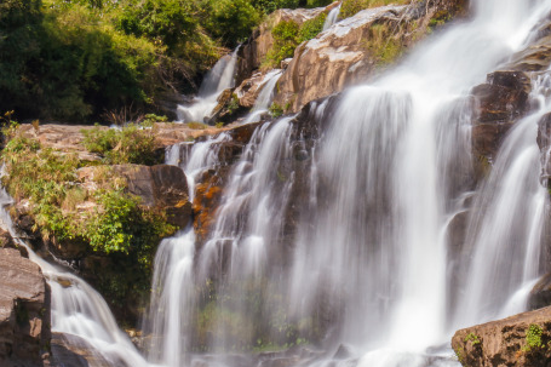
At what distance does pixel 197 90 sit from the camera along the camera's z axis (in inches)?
1274

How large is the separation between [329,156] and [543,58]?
501 cm

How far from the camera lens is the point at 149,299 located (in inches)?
707

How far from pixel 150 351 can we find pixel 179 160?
5256mm

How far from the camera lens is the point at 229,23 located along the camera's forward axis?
114 feet

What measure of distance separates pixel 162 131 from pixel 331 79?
5414mm

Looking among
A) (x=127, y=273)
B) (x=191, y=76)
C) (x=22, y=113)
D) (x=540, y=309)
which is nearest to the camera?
(x=540, y=309)

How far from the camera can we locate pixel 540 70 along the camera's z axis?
16.8 meters

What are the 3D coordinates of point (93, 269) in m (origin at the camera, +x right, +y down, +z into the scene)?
(-3.62, 1.73, 17.86)

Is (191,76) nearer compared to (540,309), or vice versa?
(540,309)

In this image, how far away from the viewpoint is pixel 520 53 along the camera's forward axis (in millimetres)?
18667

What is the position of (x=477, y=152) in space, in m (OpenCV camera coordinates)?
(3.90, -0.61, 16.07)

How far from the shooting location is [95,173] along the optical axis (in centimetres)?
1856

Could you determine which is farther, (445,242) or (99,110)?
(99,110)

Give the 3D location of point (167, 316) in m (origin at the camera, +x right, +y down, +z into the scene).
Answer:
(-2.14, 2.69, 17.69)

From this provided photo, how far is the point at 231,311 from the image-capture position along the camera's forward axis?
58.2ft

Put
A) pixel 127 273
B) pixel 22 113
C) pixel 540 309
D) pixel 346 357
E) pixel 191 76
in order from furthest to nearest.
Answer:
1. pixel 191 76
2. pixel 22 113
3. pixel 127 273
4. pixel 346 357
5. pixel 540 309

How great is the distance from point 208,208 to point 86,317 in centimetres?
392

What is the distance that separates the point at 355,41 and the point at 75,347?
45.0 ft

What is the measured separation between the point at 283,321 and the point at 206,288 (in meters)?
1.74

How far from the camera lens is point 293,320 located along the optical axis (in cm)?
1756

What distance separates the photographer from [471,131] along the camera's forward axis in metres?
16.3

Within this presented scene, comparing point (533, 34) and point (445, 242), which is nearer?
point (445, 242)
